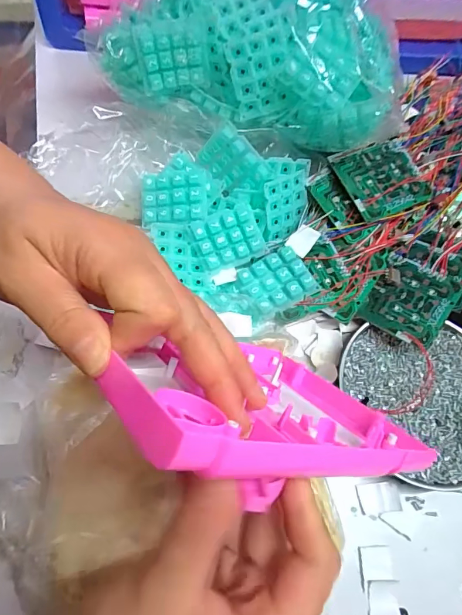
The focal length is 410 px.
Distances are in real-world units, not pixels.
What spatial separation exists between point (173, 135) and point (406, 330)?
271 millimetres

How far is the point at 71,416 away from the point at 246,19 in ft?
1.095

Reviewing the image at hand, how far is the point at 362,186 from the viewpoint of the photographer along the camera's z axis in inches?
14.27

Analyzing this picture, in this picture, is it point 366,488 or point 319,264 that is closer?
point 366,488

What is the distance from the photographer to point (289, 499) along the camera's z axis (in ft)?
0.576

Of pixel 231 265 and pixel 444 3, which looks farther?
pixel 444 3

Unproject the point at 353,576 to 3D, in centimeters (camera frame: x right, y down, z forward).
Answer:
(8.4, 18.5, 27.9)

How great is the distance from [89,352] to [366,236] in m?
0.280

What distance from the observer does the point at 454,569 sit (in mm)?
288

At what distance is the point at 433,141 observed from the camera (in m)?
0.382

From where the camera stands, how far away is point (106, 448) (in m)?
0.257

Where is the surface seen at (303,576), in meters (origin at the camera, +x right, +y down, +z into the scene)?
(0.029, 0.107, 0.161)

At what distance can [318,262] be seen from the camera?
35.4 centimetres

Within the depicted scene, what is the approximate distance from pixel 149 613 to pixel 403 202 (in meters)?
0.345

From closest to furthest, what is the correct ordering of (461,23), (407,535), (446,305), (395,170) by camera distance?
(407,535)
(446,305)
(395,170)
(461,23)

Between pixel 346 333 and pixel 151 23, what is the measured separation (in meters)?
0.300

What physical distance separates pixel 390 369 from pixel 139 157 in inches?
11.34

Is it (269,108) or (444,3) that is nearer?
(269,108)

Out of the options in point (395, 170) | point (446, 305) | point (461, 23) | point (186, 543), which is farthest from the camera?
point (461, 23)

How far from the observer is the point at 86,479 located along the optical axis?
0.810ft

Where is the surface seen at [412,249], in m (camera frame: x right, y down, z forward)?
(0.162, -0.052, 0.364)

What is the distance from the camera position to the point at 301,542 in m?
0.168

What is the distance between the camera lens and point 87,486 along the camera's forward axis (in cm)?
24.6
